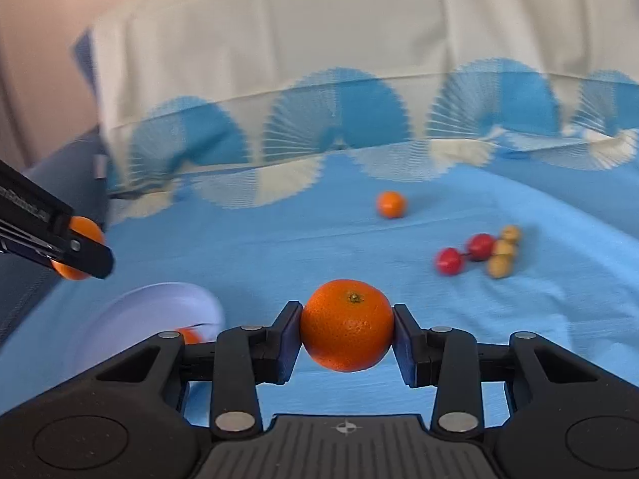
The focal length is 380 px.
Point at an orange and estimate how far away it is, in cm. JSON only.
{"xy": [347, 318], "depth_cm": 12.0}
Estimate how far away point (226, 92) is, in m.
0.630
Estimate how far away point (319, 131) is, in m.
0.661
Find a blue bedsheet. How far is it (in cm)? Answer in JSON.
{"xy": [637, 264], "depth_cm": 31.8}
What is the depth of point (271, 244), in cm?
50.0
